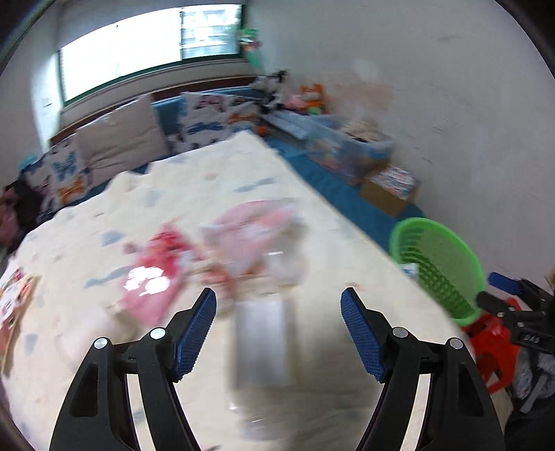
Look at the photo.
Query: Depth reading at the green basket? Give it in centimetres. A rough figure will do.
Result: About 83 cm.
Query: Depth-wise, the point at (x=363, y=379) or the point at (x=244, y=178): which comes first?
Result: The point at (x=363, y=379).
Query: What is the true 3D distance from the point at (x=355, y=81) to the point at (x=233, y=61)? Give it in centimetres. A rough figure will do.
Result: About 146 cm.
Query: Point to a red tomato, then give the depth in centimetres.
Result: Not in the image.
